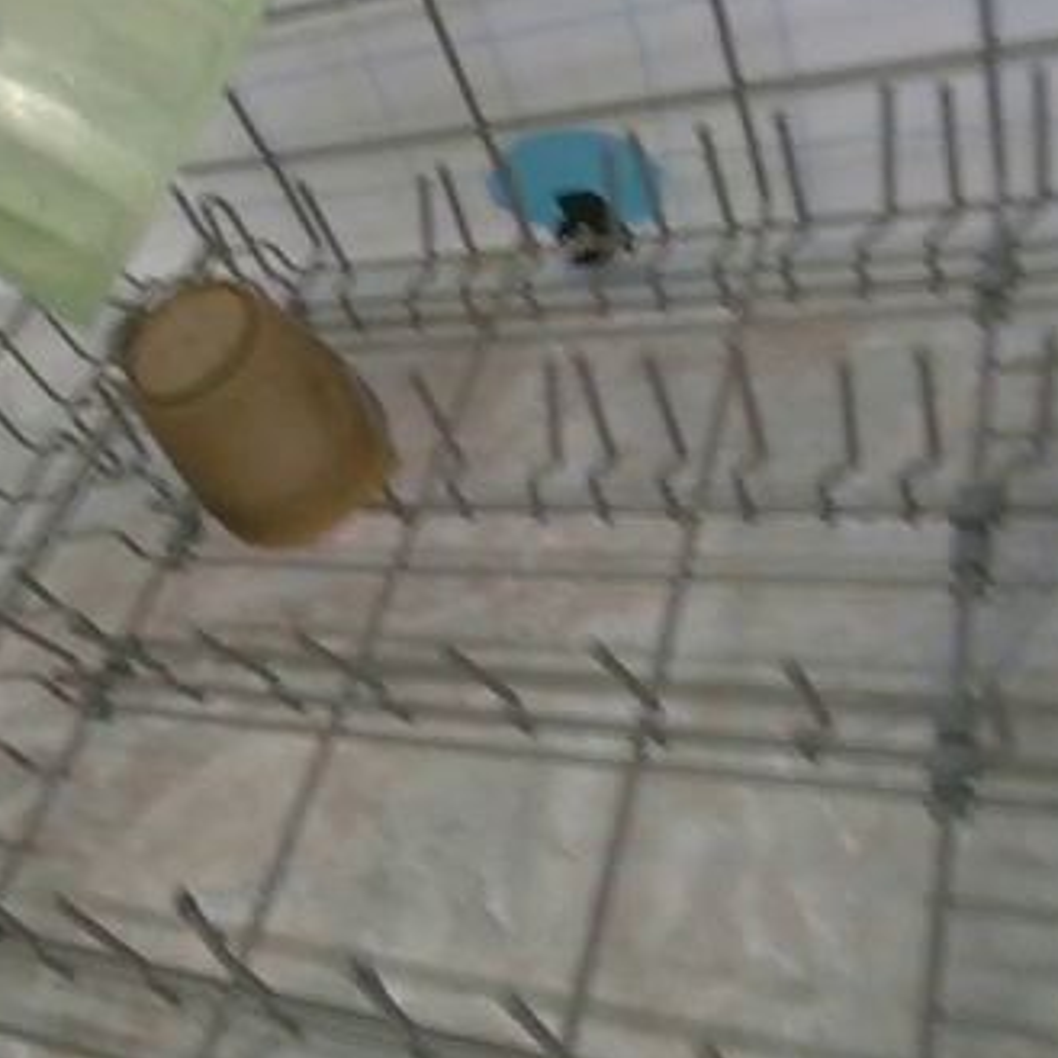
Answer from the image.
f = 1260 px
How wide is the amber-brown cup where the fingers would close on it? (in centimetres)
6.5cm
How long is the amber-brown cup in actual size? (in centimetres)
9.3cm
